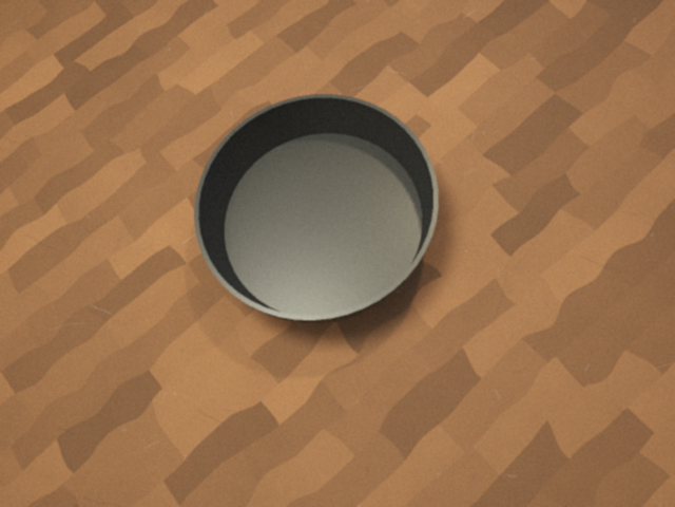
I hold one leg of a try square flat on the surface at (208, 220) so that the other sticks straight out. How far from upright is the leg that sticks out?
around 82°
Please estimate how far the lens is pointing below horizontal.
around 70°
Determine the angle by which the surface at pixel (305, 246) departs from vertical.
around 90°
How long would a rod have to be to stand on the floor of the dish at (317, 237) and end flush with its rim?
around 2.6 cm
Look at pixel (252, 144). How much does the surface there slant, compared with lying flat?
around 80°
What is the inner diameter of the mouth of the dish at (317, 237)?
around 10.8 cm
